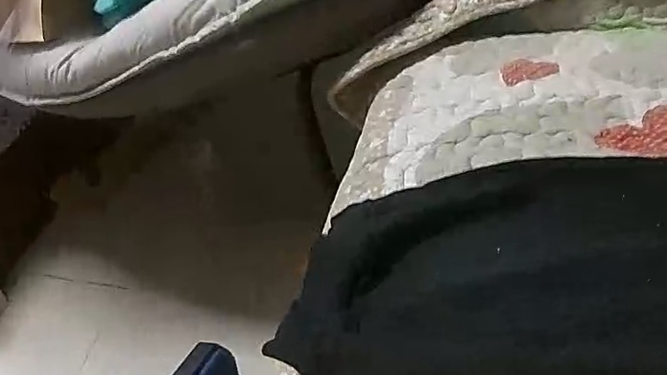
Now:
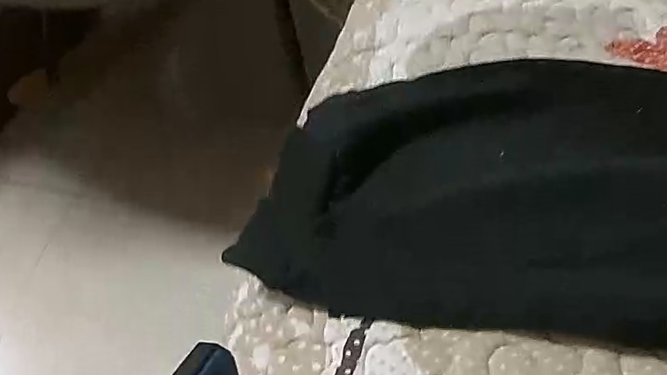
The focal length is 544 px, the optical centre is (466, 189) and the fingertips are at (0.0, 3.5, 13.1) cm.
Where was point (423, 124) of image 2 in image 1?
[433, 224]
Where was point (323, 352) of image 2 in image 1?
out of view
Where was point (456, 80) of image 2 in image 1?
[460, 184]
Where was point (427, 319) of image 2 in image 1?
out of view
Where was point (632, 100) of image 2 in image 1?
[616, 187]
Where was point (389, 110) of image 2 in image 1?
[403, 215]
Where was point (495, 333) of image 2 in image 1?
out of view
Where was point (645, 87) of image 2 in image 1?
[628, 174]
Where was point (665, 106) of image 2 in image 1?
[647, 189]
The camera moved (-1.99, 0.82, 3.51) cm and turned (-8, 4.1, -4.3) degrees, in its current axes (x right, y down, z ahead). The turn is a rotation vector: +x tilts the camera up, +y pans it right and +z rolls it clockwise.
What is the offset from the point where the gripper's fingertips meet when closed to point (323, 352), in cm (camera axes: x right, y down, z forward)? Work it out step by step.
Same point in image 1: out of view, so can't triangulate
Depth by eye ≈ 20.0 cm
Right of the camera ≈ -5.6 cm
Down from the camera ≈ 6.4 cm
Offset = (right, down, depth) - fingertips = (-5.6, 6.4, 20.0) - (0.0, 3.5, 13.1) = (-5.6, 2.9, 6.9) cm
Would the fingertips close on that exact spot? no
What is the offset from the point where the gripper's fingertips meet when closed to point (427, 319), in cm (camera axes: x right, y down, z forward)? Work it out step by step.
Same point in image 1: out of view, so can't triangulate
Depth by eye ≈ 19.9 cm
Right of the camera = (x - centre x) · depth / focal length = (427 - 466) · 19.9 / 544 = -1.4 cm
Down from the camera = (y - centre y) · depth / focal length = (319 - 189) · 19.9 / 544 = 4.8 cm
Offset = (right, down, depth) - fingertips = (-1.4, 4.8, 19.9) - (0.0, 3.5, 13.1) = (-1.4, 1.3, 6.8) cm
Would the fingertips close on that exact spot? no
